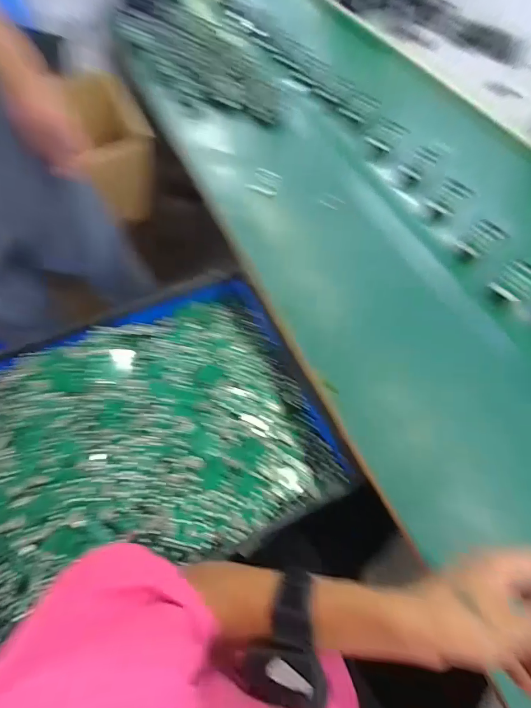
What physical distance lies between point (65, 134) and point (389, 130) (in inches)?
25.73

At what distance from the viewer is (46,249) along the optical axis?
765 millimetres

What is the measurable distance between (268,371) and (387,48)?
1.105 metres

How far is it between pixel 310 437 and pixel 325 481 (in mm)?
71

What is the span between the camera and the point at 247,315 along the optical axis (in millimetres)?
674

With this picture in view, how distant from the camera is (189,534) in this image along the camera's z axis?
474 mm

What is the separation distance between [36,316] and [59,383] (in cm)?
31.8

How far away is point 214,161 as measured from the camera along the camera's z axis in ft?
2.523

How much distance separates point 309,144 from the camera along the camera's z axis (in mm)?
750

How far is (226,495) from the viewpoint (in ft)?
1.659

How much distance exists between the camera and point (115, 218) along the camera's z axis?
90.3cm

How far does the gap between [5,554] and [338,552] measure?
515 millimetres

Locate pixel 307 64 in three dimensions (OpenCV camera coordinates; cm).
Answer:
(11.0, -75.5, 88.4)

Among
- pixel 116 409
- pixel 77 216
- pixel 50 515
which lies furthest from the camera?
pixel 77 216

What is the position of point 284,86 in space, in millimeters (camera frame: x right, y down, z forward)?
(46, -642, 815)

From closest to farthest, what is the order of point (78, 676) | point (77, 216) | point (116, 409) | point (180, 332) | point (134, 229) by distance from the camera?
point (78, 676), point (116, 409), point (180, 332), point (77, 216), point (134, 229)

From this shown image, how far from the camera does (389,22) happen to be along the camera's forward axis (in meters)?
1.057

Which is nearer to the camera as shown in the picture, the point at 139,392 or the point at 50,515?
the point at 50,515

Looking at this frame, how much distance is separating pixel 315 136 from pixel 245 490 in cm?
75.5

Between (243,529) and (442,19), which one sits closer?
(243,529)

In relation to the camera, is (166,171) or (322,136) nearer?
(322,136)

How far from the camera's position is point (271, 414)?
0.564 m

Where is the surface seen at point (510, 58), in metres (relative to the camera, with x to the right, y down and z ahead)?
(0.669, -0.807, 0.927)
